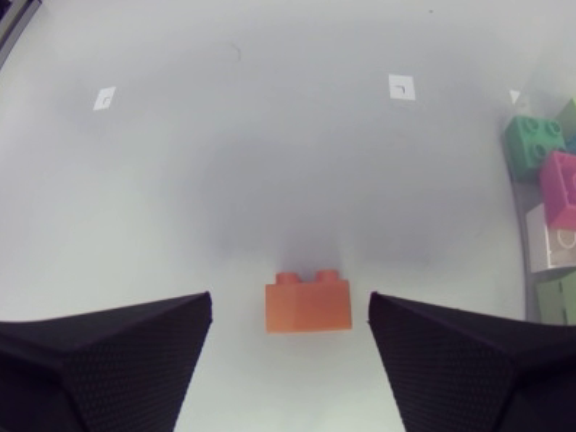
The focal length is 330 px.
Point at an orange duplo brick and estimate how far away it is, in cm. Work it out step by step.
Position in the image: (308, 303)
Edge pixels: (266, 303), (348, 299)
Apparent size = √((348 − 266)² + (303 − 299)²) = 82 px
Actual size ≈ 3.0 cm
Depth = focal length × actual size / apparent size = 330 × 3.0 / 82 = 12.1 cm
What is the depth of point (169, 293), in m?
0.155
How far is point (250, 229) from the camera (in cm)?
16.0
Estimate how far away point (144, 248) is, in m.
0.163
